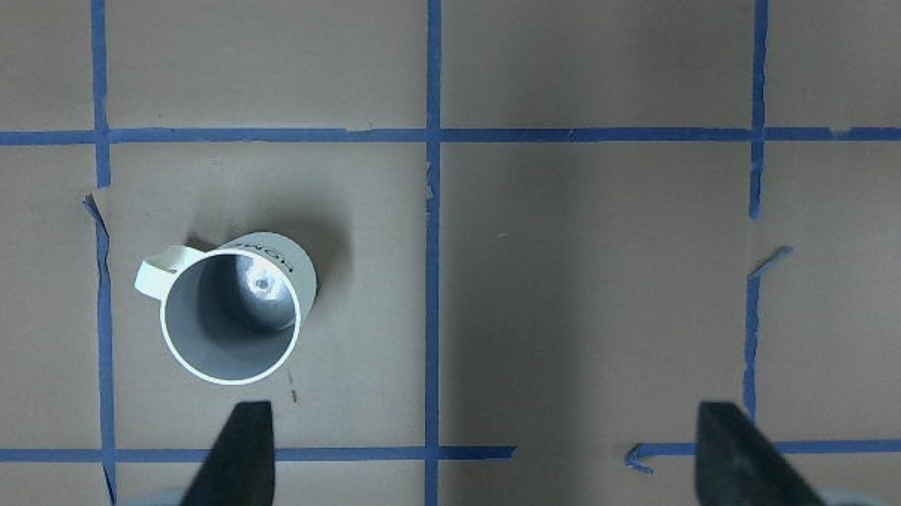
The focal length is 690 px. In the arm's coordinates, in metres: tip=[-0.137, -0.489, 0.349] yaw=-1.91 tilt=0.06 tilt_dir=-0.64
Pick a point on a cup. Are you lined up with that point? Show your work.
Cup: at (237, 301)
Spot straight below the gripper: (434, 226)
Offset right in the image ≈ -0.146 m
Offset up in the image ≈ -0.054 m
Image right, in the arm's axes = (cos(yaw), sin(yaw)) = (cos(-1.91), sin(-1.91)) = (-0.333, -0.943)
Image up, in the arm's axes = (-sin(yaw), cos(yaw)) = (0.943, -0.333)
Move = offset right * image right + offset up * image up = -0.146 * (-0.333, -0.943) + (-0.054) * (0.943, -0.333) = (-0.002, 0.156) m
Goal = tip + move = (-0.137, -0.489) + (-0.002, 0.156) = (-0.139, -0.333) m
Length of the move = sqrt((-0.002)^2 + 0.156^2) = 0.156 m
Lined up (within 0.02 m)? 0.156 >= 0.02, so no
